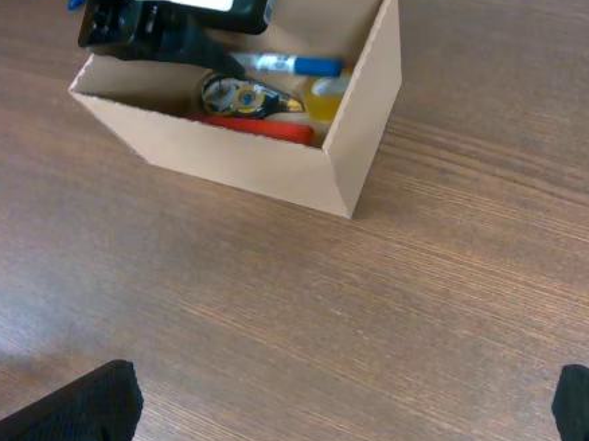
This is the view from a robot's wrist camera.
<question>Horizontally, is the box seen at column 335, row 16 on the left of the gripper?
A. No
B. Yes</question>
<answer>B</answer>
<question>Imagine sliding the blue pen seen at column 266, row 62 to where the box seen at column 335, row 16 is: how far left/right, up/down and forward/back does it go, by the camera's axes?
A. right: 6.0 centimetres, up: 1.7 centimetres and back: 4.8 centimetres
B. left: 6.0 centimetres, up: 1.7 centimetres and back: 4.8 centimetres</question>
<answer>A</answer>
